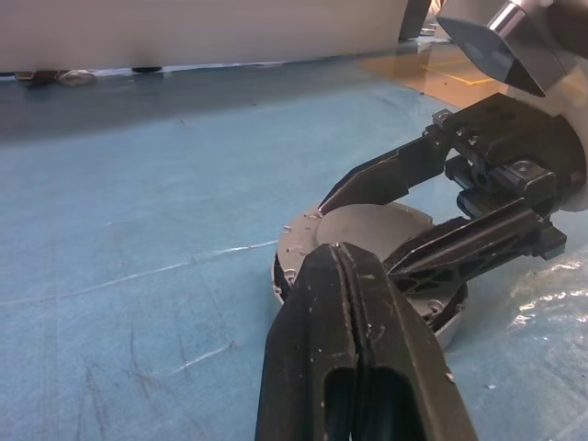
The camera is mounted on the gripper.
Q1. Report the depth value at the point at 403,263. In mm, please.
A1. About 138mm

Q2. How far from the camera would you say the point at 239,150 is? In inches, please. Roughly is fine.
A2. About 13in

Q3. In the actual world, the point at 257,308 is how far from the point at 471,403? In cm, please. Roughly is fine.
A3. About 11cm

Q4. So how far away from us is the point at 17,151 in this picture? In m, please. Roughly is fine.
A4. About 0.33m

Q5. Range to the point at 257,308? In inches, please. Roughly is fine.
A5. About 7in

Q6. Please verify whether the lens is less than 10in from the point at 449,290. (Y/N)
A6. Y

